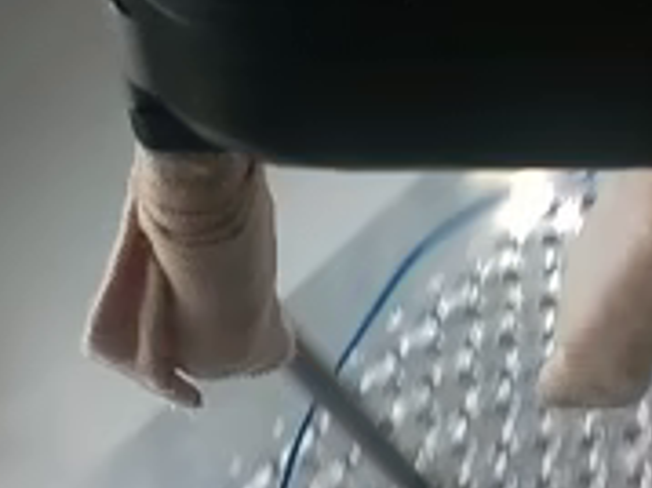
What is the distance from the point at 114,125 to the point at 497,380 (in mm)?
1498

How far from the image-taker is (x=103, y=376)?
4.775ft

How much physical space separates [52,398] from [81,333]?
0.10 metres

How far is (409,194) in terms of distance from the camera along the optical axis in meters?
0.44

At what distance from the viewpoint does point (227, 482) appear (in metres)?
0.39

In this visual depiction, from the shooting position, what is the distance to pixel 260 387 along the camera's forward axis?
16.32 inches

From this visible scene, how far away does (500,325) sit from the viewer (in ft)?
1.25

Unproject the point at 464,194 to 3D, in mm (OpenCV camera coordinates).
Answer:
(54, -19, 430)

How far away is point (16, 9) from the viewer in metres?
2.20

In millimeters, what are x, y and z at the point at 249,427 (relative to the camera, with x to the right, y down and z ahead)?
(-28, 68, 405)

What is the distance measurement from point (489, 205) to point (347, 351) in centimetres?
7.9

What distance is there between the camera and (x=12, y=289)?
5.408 feet

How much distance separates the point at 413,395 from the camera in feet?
1.25

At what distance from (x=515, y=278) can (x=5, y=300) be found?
1.36 meters

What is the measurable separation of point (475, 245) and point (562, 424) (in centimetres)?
8.6

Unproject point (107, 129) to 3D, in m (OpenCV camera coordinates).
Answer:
(-0.351, -0.184, 1.801)

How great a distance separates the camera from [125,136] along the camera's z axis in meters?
1.76

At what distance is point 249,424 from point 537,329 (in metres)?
0.11
